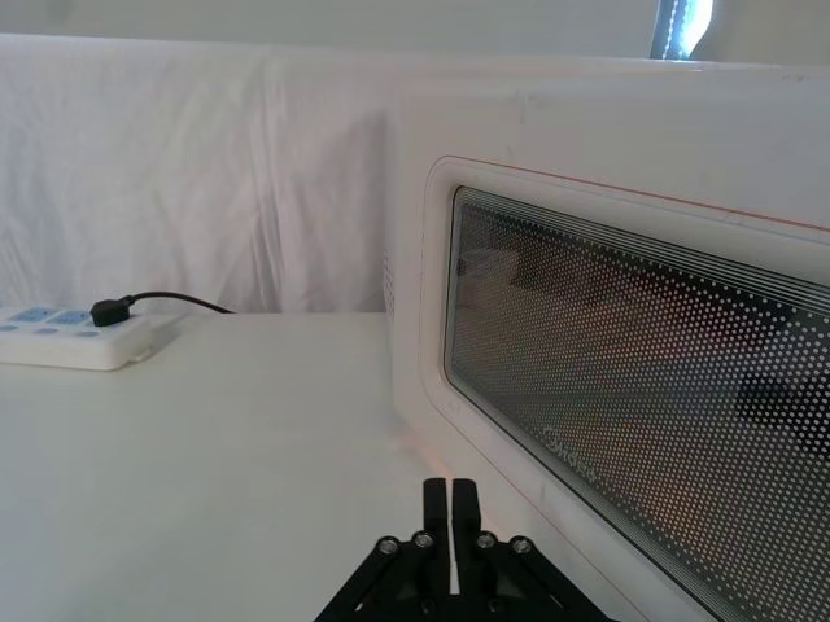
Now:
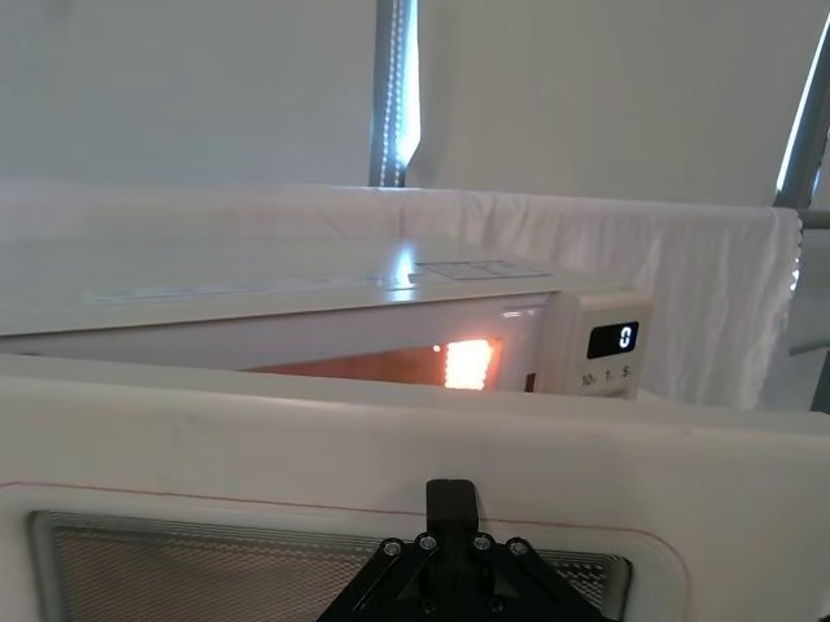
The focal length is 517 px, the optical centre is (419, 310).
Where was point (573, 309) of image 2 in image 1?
out of view
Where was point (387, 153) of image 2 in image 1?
[670, 40]
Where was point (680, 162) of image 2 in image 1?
out of view
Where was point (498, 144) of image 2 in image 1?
[806, 24]
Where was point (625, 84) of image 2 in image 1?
out of view
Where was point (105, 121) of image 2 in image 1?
[429, 18]
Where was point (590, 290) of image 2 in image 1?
out of view
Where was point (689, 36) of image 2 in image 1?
out of view
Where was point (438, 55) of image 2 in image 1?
out of view
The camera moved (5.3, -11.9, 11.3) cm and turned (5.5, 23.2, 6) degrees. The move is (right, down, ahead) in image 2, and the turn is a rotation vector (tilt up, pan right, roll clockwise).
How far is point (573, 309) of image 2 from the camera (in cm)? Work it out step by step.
Match in image 1: out of view, so can't triangulate
Depth ≈ 34.7 cm
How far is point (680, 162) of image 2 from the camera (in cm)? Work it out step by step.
Match in image 1: out of view, so can't triangulate
Depth ≈ 110.4 cm
